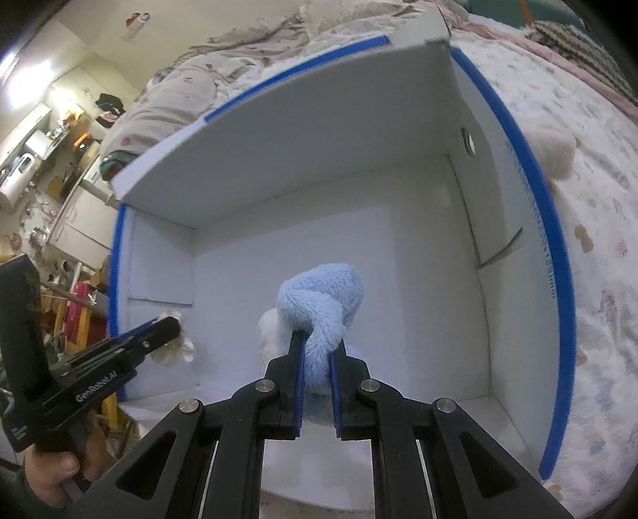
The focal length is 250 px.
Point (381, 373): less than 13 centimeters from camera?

No

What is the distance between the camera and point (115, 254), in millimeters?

193 millimeters

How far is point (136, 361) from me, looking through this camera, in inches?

4.7 inches

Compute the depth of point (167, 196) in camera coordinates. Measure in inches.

8.5 inches

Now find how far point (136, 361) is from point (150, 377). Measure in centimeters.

12.3 centimeters

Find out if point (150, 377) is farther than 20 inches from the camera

No

